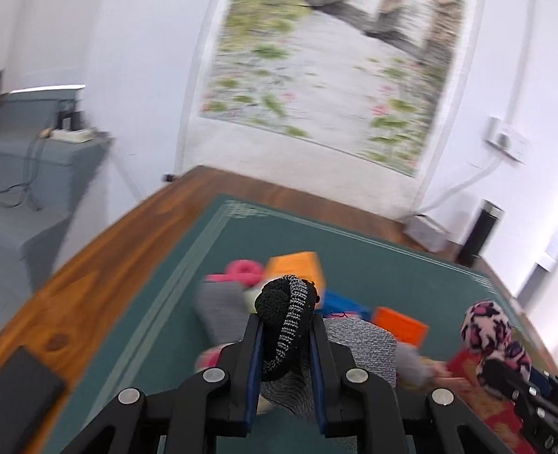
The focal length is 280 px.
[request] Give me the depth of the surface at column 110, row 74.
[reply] 0.721 metres
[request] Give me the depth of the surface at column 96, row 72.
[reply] 0.721 metres
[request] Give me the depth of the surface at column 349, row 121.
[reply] 0.721 metres
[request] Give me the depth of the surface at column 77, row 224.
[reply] 0.758 metres
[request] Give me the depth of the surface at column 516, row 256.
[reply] 0.795 metres
